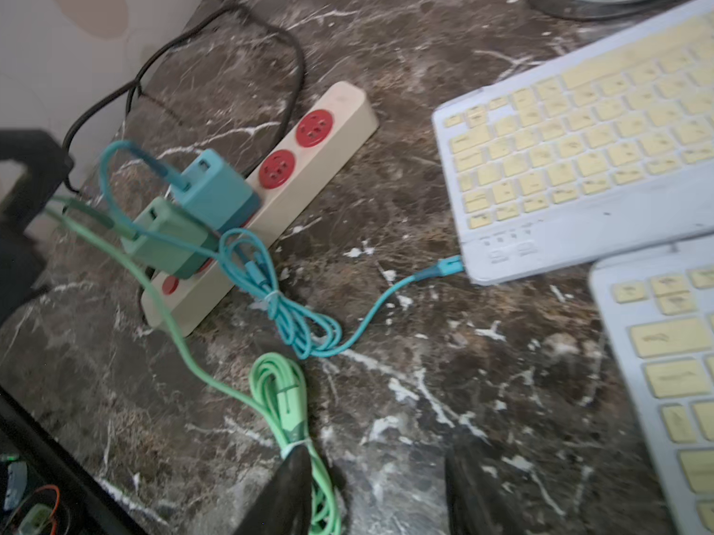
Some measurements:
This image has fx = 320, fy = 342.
- What lateral offset separates the blue plug at [449, 266] from the gripper's fingertips?
A) 44 mm to the left
B) 44 mm to the right
- B
- Quick one: lateral offset from the jaws to the keyboard at [612, 120]?
A) 146 mm to the left
B) 146 mm to the right
- B
- In the tool frame, what's the up-or-down component of the offset to the keyboard at [612, 120] from the tool axis?
A) 82 mm down
B) 82 mm up
- B
- Moving forward 81 mm along where it's aimed, does the hand stay short of the keyboard at [612, 120]?
A) Yes
B) No
- A
